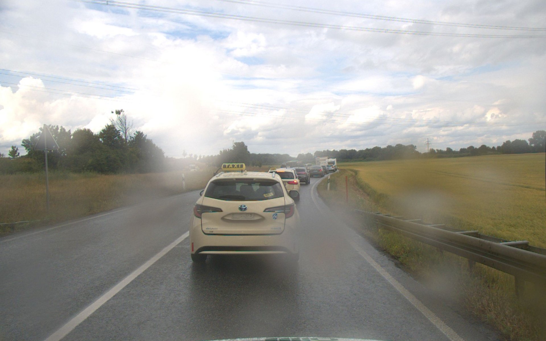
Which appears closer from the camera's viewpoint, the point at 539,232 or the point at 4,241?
the point at 4,241

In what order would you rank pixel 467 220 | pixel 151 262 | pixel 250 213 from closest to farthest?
pixel 250 213
pixel 151 262
pixel 467 220

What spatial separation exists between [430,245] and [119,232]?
277 inches

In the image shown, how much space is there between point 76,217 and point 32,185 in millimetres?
34674

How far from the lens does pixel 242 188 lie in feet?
23.3

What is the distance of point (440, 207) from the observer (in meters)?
21.2

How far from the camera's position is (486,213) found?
18.6 meters

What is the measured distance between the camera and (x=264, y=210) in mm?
6512

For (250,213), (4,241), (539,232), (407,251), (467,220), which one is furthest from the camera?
(467,220)

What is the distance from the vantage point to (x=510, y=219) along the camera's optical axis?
16.9m

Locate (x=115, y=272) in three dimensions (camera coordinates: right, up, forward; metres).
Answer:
(-2.36, -1.46, 6.71)

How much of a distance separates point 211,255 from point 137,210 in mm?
11190

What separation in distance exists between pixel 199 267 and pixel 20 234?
6442 mm

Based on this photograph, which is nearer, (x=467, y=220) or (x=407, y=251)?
(x=407, y=251)

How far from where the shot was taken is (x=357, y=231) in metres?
11.2

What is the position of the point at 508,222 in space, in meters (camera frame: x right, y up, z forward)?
(8.23, -1.87, 16.36)

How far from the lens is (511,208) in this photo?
21.3m

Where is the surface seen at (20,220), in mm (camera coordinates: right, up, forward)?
(-7751, -1522, 13843)

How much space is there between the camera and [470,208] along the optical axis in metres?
21.0

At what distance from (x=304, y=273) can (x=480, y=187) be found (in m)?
33.6

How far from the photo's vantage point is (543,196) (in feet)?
87.4

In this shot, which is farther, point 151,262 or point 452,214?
point 452,214

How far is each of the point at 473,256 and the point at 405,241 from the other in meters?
2.93
